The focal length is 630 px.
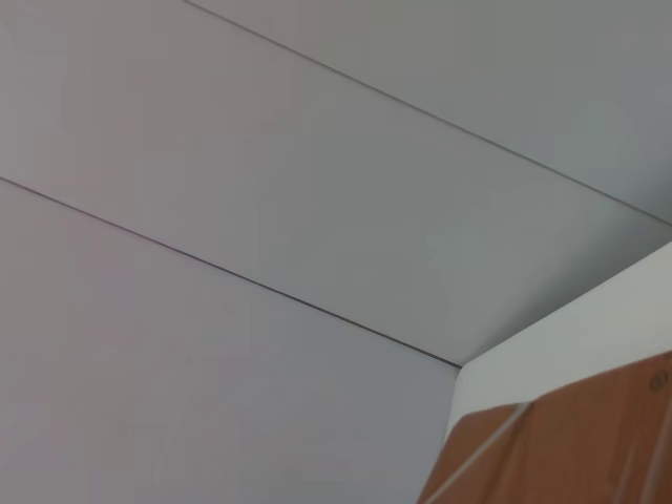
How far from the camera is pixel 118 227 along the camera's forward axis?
833 millimetres

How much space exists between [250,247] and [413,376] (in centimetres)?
31.0

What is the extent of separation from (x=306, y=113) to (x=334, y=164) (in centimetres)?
6.9

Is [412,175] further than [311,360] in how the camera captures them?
No

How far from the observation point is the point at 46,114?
2.440 ft

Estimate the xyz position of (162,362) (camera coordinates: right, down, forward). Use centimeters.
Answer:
(-24.3, 14.7, 85.7)

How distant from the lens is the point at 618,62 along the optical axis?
0.564 meters

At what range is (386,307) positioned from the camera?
87.3cm

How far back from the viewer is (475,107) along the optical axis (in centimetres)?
64.0

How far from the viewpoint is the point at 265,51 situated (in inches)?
25.49

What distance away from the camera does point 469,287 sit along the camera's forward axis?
82.1cm

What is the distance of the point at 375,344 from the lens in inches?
36.19

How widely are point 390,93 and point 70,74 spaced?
350 mm

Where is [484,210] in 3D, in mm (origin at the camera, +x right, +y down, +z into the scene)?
(162, -49, 729)

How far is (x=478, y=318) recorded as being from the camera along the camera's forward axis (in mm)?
861

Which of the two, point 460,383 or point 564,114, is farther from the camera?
point 460,383

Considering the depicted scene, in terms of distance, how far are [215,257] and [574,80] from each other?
0.497m

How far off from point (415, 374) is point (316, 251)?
0.838 feet

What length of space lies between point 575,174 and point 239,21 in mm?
378

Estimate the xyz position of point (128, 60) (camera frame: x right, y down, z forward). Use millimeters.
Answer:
(-227, -205, 679)
